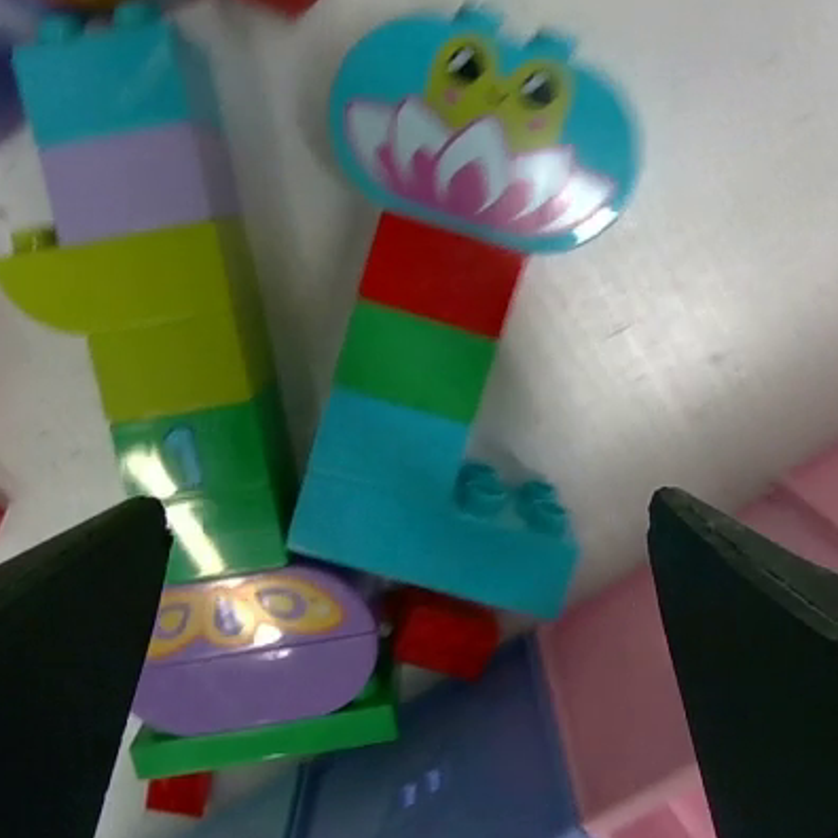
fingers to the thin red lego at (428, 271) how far 2.0 in
